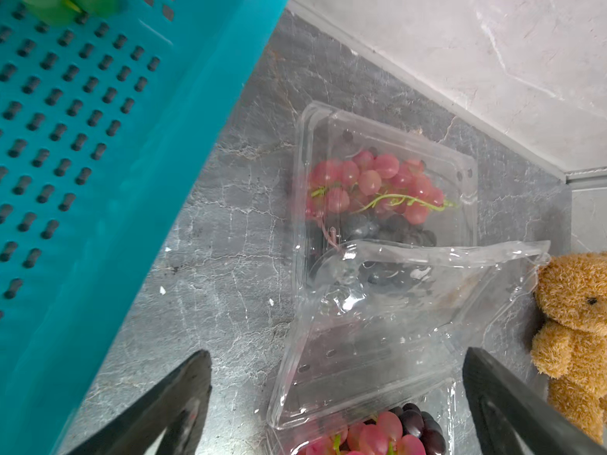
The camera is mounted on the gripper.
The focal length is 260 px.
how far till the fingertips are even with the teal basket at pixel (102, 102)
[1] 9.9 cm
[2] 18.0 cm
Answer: [1] 9.9 cm
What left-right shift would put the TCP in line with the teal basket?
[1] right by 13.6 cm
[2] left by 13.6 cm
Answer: [2] left by 13.6 cm
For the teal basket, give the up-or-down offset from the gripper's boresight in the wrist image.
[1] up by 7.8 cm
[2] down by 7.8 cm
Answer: [1] up by 7.8 cm
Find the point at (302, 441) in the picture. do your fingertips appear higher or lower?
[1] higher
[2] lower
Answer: [1] higher
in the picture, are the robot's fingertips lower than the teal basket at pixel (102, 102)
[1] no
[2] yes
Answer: [2] yes
